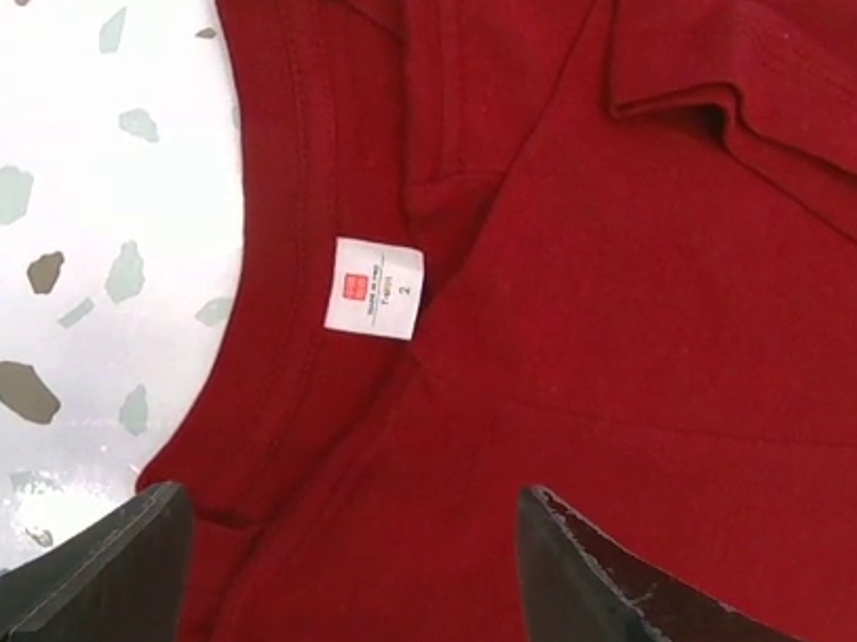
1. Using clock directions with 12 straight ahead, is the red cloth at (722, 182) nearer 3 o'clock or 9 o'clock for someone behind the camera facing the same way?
3 o'clock
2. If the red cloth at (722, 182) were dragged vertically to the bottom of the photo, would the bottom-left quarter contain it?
no
